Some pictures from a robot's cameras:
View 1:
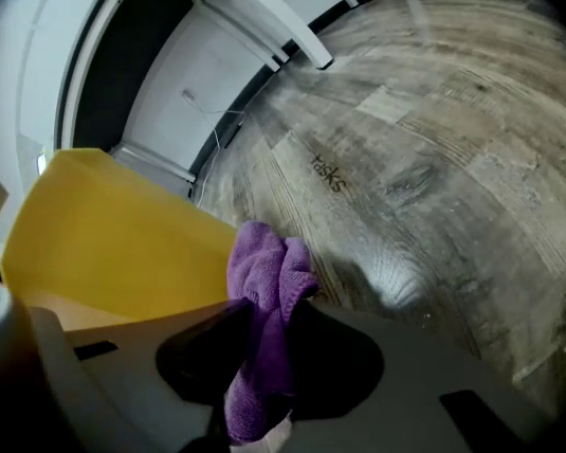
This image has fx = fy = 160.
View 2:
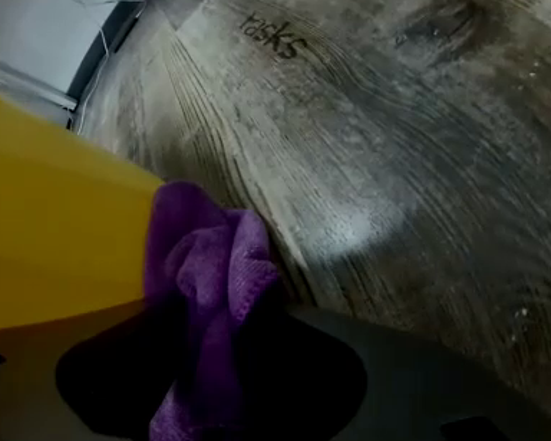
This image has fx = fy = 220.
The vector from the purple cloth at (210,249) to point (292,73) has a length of 127mm.
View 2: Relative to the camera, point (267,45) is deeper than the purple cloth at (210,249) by 44mm.
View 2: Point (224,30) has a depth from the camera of 182mm.
